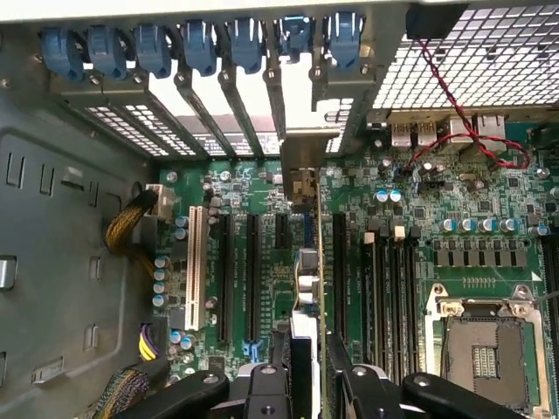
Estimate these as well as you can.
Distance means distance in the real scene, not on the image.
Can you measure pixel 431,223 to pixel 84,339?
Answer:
23.1 cm
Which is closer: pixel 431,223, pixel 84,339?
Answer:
Pixel 84,339
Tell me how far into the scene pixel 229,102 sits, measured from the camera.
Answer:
16.8 cm
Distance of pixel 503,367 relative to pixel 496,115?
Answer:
16.6 cm
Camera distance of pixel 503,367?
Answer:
22.6 cm
